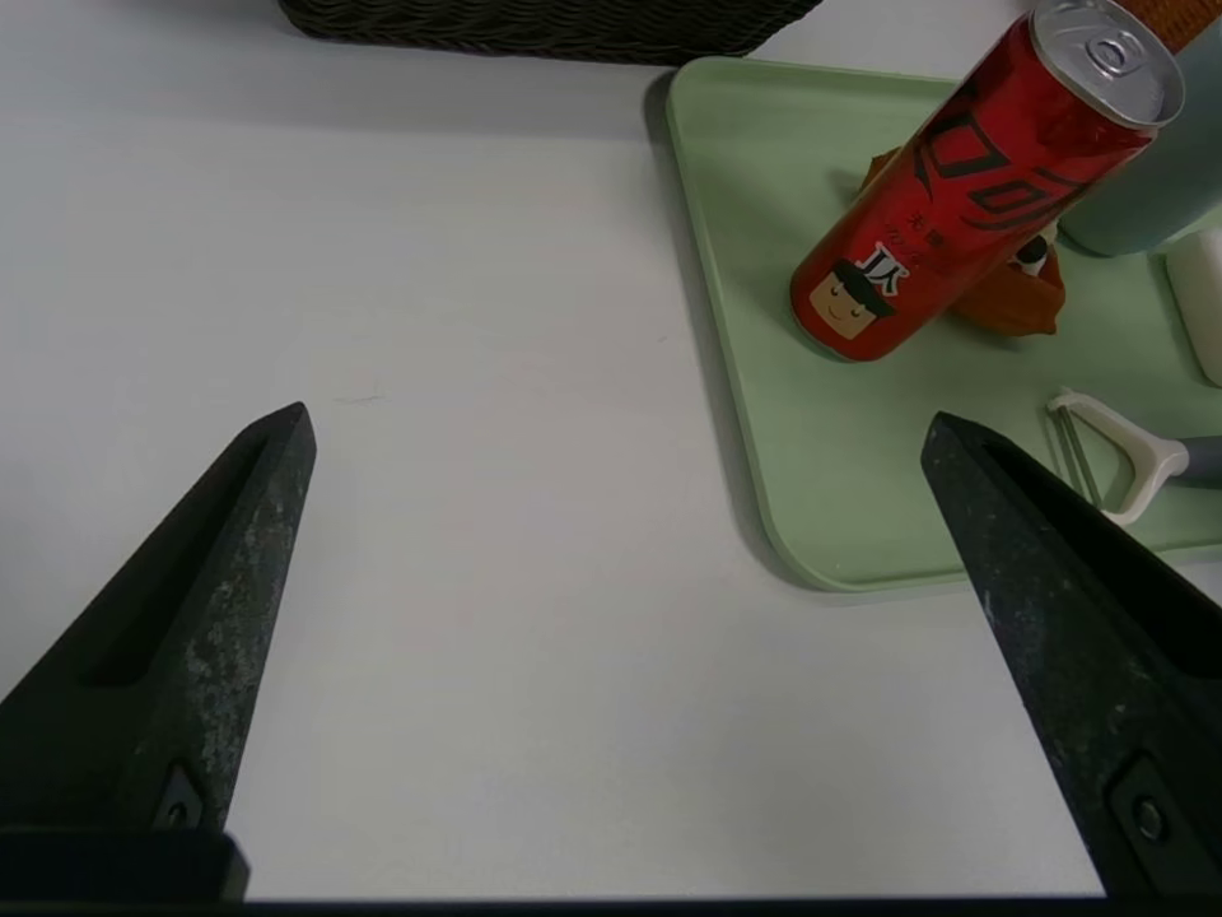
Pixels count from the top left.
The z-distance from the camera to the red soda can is 9.3 inches.
